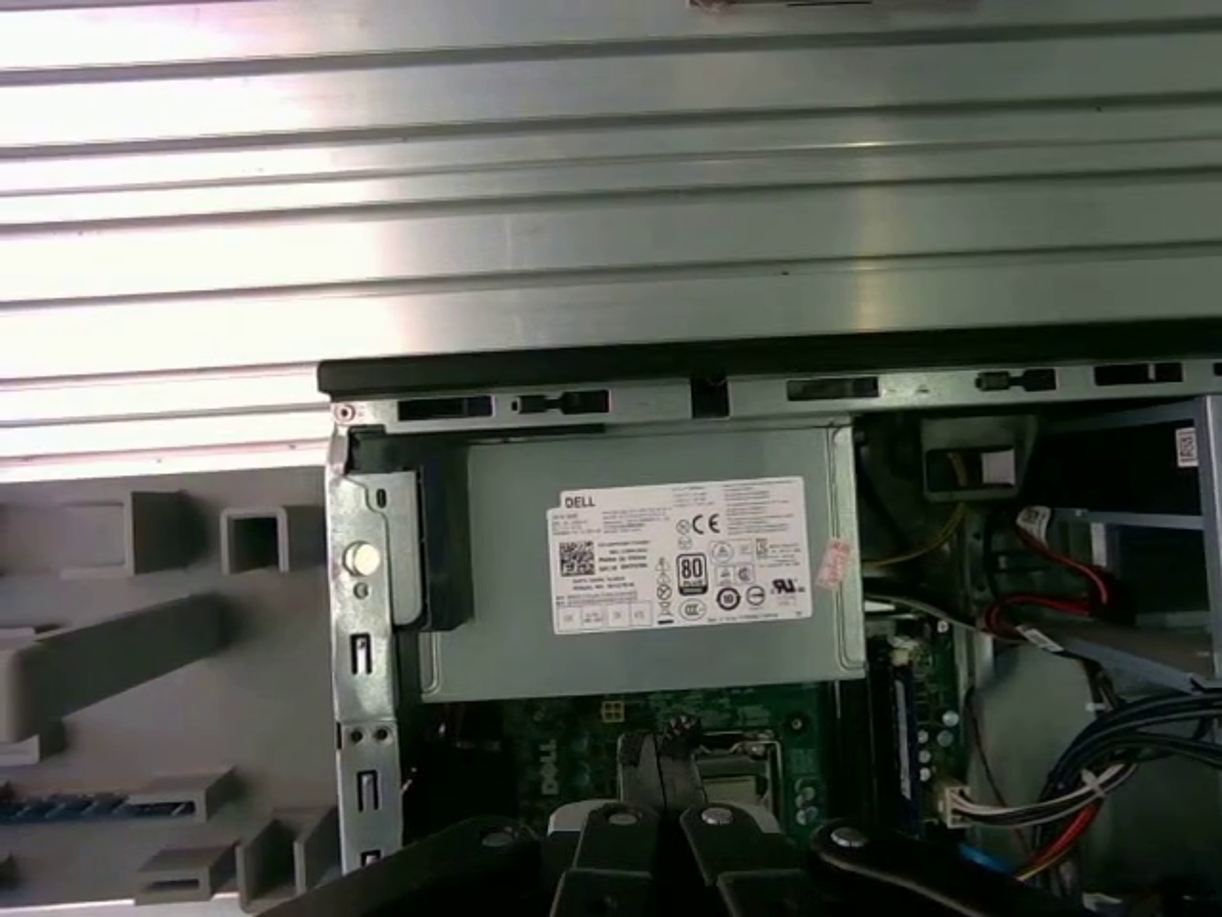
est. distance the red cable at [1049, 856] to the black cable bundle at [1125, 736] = 6.1 centimetres
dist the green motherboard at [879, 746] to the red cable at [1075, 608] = 11.0 centimetres
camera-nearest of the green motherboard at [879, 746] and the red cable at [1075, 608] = the red cable
